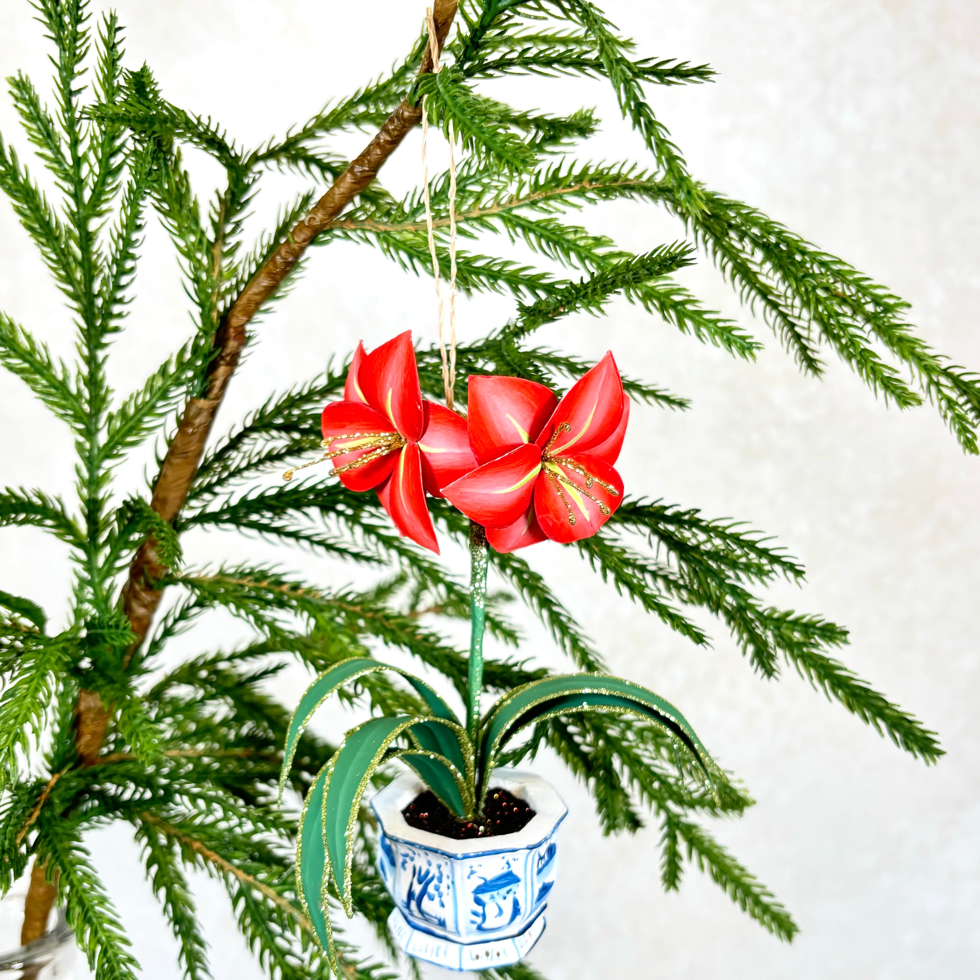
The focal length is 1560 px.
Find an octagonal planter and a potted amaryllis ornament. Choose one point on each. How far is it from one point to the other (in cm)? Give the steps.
Octagonal planter: at (468, 879), depth ≈ 32.9 cm
Potted amaryllis ornament: at (452, 759), depth ≈ 33.1 cm
Offset in the image plane ≈ 2.5 cm
Depth offset = 33.1 − 32.9 = 0.2 cm
Straight-line distance = √(offset in the image plane² + depth offset²) = √(2.5² + 0.2²) = 2.5 cm
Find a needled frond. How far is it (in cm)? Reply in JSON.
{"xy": [572, 59], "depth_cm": 32.5}
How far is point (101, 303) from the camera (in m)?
0.366
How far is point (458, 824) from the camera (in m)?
0.342
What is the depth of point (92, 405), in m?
0.367
